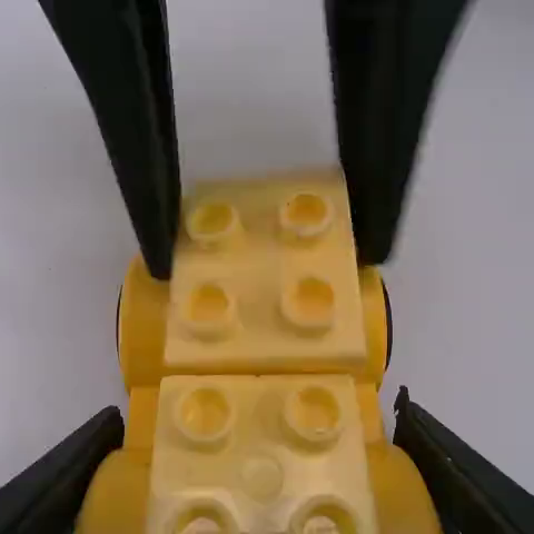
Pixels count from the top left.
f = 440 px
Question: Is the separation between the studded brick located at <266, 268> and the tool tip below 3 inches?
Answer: Yes

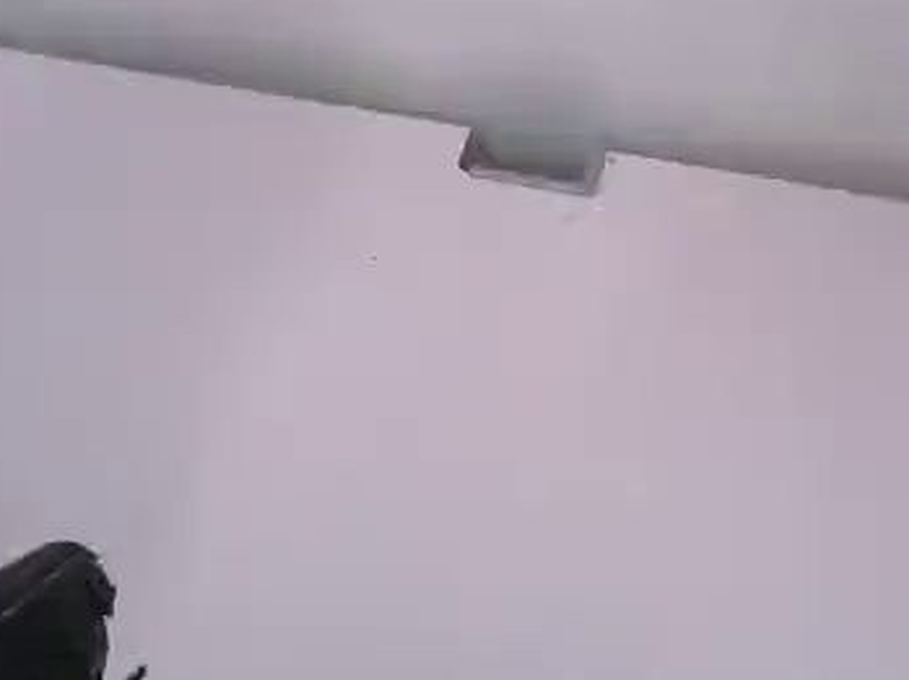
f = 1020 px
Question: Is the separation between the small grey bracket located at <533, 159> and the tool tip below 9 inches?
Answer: No

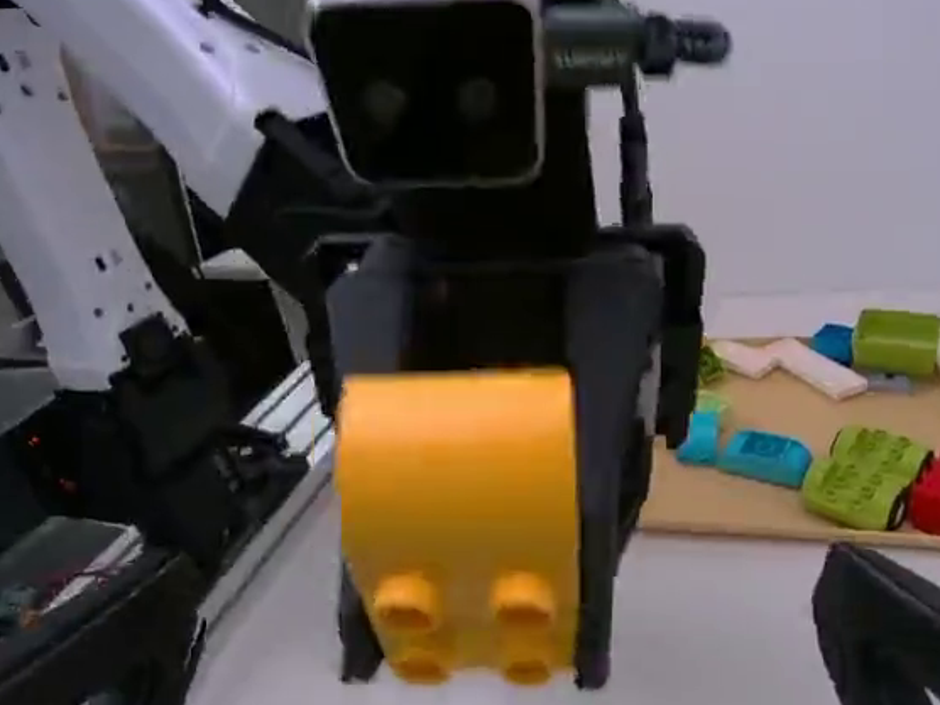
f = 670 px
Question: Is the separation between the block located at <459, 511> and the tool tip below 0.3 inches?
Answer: No

